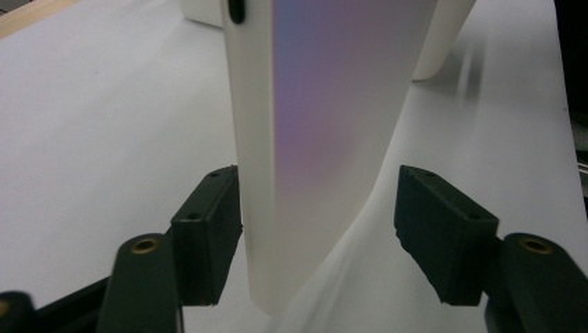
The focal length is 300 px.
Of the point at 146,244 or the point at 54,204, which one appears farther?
the point at 54,204

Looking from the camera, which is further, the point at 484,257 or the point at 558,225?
the point at 558,225

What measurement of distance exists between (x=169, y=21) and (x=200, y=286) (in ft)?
1.082

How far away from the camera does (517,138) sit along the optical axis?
0.742 feet

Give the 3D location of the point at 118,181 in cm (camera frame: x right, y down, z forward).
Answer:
(-11.3, 1.0, 19.4)

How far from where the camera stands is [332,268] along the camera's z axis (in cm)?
16.2

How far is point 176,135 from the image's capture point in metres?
0.219

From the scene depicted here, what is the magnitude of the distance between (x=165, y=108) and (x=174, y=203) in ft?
0.295

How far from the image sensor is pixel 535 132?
0.755ft

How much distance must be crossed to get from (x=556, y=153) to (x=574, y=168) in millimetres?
15

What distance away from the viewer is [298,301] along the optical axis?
0.151 meters

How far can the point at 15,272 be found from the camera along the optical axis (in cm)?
15.7

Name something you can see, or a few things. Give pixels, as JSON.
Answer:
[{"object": "slab", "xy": [326, 139]}]

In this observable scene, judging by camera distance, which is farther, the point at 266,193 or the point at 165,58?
the point at 165,58

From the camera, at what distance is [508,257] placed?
0.206 ft

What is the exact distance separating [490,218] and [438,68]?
219mm

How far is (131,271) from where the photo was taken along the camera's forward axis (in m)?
0.055

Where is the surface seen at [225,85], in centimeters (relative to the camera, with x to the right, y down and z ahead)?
(-5.7, -6.9, 25.7)
